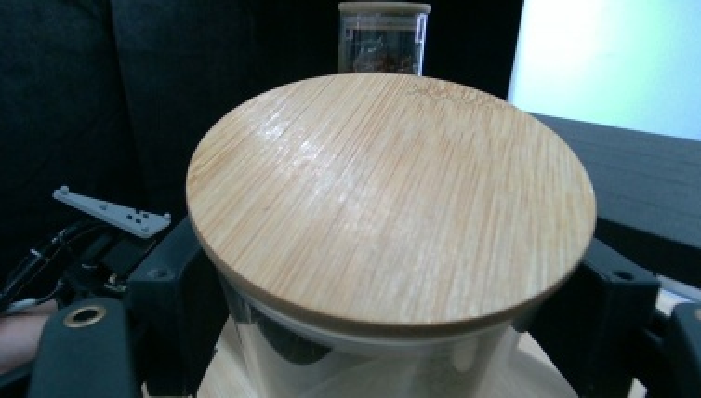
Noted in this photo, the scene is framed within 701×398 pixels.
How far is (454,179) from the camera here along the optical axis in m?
0.071

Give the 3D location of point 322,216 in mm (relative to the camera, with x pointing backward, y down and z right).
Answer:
(-62, 3, -4)

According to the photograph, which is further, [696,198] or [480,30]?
[480,30]

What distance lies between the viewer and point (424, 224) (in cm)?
6.2

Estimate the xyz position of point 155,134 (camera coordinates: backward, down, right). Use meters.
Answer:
(-1.139, -0.185, -0.562)

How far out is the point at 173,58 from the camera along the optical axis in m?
1.103

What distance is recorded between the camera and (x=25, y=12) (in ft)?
2.854

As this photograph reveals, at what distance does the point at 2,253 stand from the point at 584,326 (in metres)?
1.293

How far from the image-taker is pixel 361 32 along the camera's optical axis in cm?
28.9

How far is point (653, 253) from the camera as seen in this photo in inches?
6.12

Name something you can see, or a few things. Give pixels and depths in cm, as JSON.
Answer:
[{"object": "lid", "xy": [393, 199], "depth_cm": 6.6}, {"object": "jar", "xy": [383, 38], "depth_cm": 28.8}]

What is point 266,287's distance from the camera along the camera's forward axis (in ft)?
0.172

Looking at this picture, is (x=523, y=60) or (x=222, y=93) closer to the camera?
(x=222, y=93)

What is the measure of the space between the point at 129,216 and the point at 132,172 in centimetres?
93.3

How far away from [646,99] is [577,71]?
0.251 meters

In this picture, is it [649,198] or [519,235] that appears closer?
[519,235]

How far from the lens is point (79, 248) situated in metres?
0.305
